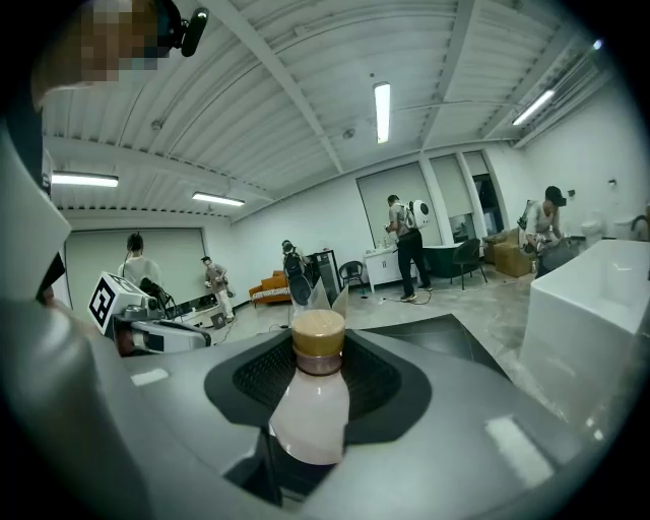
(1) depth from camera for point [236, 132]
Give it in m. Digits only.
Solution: 1.51
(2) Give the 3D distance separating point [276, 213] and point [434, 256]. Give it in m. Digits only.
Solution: 3.87
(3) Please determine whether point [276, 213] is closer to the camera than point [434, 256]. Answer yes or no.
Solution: no
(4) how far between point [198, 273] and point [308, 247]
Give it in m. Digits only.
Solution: 3.09
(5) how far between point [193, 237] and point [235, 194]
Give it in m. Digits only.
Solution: 1.73
